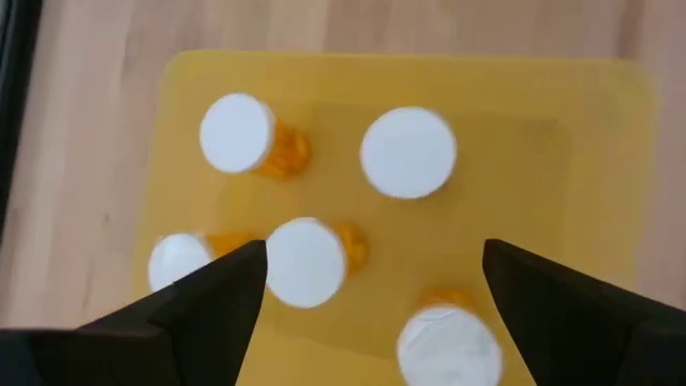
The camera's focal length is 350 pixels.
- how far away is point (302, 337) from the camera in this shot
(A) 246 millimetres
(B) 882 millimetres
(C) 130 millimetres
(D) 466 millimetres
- (A)
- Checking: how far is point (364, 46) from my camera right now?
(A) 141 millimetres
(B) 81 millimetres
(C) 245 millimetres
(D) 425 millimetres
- (C)
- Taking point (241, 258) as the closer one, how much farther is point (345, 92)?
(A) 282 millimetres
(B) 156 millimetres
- (B)
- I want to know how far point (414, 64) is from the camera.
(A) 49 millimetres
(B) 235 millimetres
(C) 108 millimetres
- (B)
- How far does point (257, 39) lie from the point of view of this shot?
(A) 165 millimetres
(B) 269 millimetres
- (B)
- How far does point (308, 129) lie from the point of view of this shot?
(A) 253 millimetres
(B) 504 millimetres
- (A)
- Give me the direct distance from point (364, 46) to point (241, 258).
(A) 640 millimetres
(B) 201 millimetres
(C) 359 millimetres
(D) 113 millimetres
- (B)
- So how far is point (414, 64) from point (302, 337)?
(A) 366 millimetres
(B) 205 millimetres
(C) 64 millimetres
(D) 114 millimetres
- (B)
